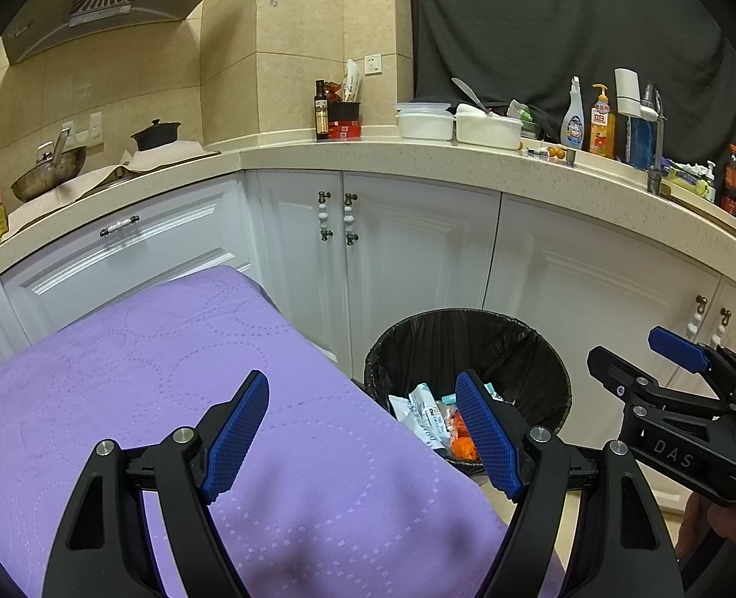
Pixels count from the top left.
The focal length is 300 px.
| far object the purple cloth at 144,372 vs pixel 190,162 | Pixel 190,162. |
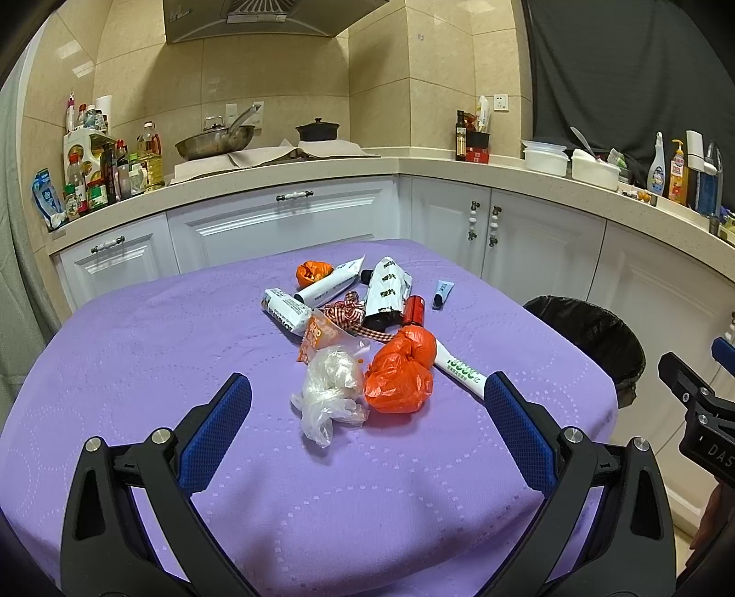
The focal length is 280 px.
| far object the pan at 216,140 vs the checked ribbon at 347,315 | The pan. |
